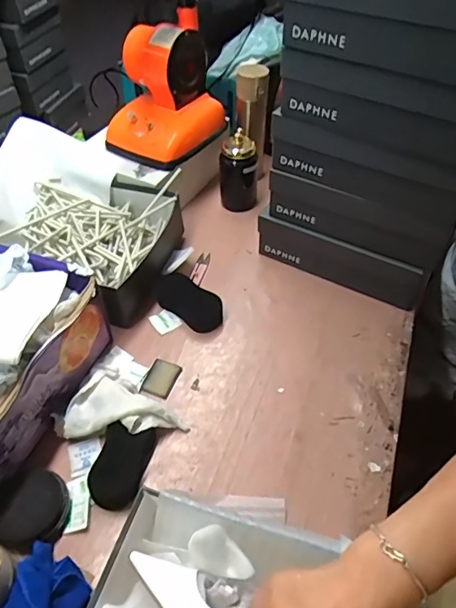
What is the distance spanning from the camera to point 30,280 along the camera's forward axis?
67.7cm

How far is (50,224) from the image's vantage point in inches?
34.02

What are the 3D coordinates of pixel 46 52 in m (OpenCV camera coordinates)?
(-0.403, -0.556, 1.046)

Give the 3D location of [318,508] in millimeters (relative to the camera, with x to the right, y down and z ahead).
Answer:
(118, 264, 612)

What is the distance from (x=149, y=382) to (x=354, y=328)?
1.147ft

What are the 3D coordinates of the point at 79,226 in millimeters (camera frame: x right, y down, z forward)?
(-274, -143, 872)

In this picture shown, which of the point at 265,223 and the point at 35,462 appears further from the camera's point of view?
the point at 265,223

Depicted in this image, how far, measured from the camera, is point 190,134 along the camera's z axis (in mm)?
895

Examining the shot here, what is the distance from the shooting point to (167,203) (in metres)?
0.854

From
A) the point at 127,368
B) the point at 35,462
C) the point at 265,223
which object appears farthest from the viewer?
the point at 265,223

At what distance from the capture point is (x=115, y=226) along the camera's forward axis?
2.908ft

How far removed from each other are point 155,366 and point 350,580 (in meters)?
0.470

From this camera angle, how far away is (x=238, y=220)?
96.7 centimetres

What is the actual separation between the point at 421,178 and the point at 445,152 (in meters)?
0.040

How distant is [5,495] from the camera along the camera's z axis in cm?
60.7

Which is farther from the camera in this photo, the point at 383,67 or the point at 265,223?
the point at 265,223

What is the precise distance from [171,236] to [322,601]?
658 millimetres

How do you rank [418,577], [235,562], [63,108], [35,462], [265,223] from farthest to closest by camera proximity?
[63,108]
[265,223]
[35,462]
[235,562]
[418,577]

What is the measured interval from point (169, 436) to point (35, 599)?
0.247m

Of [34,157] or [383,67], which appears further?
[34,157]

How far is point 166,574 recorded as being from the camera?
1.664 feet

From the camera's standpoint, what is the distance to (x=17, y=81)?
3.286ft

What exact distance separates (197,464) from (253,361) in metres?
0.184
